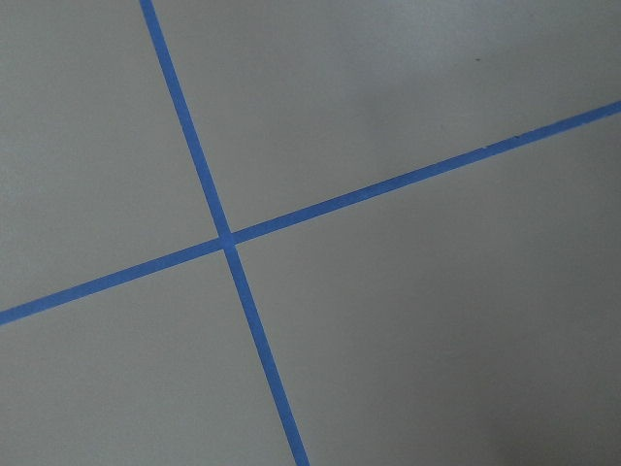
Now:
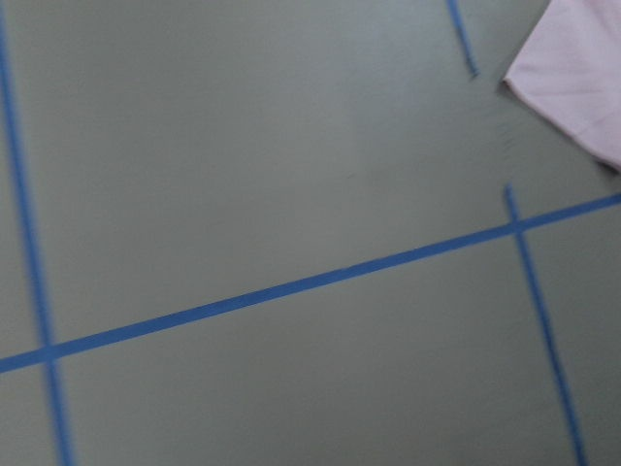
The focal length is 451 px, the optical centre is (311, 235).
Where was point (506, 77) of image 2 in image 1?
out of view
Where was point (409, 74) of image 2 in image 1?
out of view
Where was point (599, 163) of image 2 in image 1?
out of view
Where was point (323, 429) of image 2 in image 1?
[423, 342]
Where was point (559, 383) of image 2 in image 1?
out of view
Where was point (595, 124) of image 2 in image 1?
out of view
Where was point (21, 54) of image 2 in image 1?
out of view
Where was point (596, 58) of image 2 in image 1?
out of view
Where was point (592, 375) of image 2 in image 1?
out of view
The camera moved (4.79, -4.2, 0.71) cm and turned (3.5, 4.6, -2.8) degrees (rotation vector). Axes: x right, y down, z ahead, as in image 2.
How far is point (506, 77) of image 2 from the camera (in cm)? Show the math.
Match in image 1: out of view, so can't triangulate
Depth ≈ 43.9 cm
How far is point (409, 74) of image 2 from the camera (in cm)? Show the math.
Match in image 1: out of view, so can't triangulate
Depth ≈ 42.4 cm
